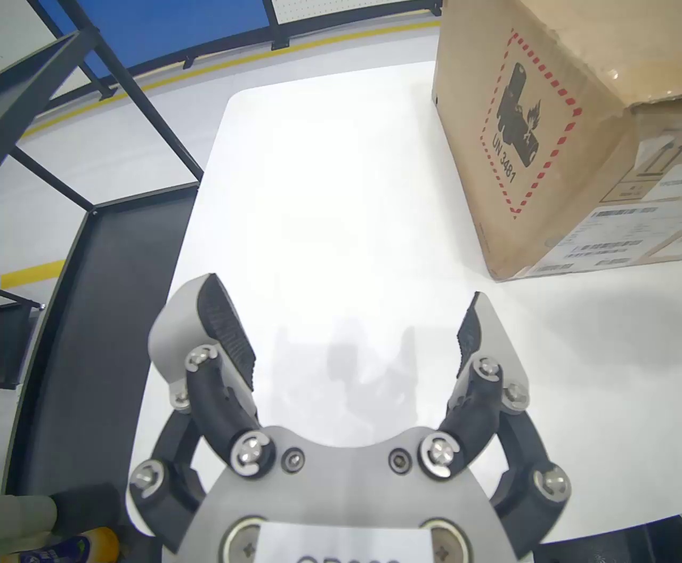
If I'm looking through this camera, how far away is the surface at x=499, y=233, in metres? 0.217 m
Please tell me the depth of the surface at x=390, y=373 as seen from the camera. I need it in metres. 0.222 m
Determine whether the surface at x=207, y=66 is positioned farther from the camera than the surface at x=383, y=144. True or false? true
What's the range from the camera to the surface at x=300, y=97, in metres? 0.404 m
